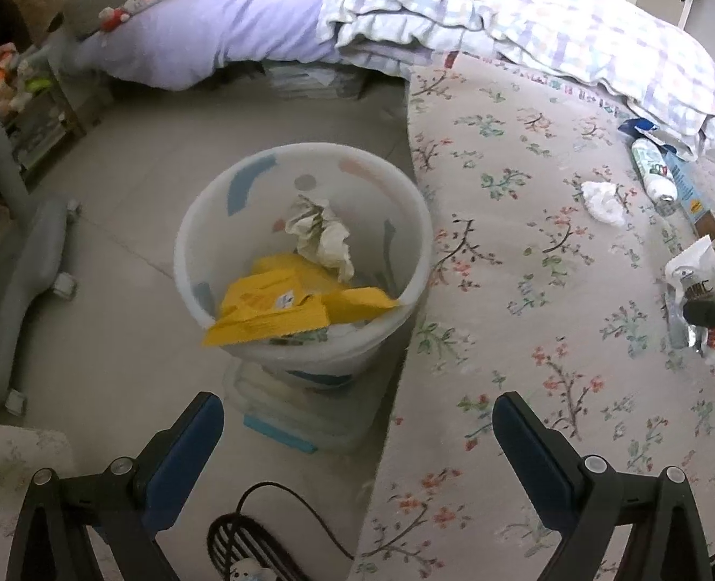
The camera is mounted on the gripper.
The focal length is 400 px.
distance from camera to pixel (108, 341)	50.0 cm
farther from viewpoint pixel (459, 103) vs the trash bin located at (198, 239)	Pixel (459, 103)
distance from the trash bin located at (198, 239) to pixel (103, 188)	83.3 cm
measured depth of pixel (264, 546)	32.4 cm
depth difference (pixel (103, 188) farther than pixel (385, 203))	44.7 cm
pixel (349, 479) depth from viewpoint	39.5 cm
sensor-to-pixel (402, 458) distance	15.4 cm
